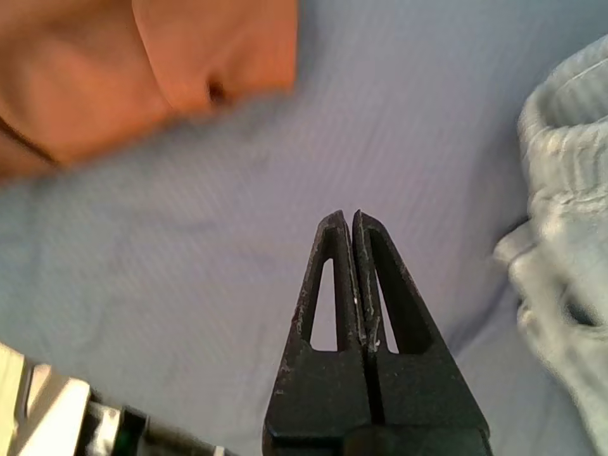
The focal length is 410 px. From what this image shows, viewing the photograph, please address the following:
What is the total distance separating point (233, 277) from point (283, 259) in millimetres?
38

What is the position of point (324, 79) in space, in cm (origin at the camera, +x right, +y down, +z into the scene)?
(1.3, -9.4, 25.9)

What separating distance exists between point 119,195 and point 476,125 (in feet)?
0.785

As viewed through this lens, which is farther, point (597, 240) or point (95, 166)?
point (95, 166)

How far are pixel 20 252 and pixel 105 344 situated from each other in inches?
3.51

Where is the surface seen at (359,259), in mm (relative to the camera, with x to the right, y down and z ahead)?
(14, 8, 105)

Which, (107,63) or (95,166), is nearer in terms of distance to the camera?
(107,63)

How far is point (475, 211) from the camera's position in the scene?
26.2cm

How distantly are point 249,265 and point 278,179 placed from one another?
6.3 centimetres

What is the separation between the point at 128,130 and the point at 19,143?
0.066 metres

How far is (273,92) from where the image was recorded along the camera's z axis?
26.2 cm

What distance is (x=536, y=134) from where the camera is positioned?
20.0 centimetres

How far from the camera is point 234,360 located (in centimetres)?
29.7

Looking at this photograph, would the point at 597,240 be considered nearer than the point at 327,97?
Yes

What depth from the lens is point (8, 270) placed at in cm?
30.0

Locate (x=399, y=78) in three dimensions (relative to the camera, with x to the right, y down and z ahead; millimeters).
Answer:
(60, -94, 254)

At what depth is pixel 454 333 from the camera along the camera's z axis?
275 millimetres

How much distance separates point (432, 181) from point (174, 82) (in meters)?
0.165

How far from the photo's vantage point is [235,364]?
0.976ft

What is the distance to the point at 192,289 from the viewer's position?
0.289 meters

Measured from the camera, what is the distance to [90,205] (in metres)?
0.279
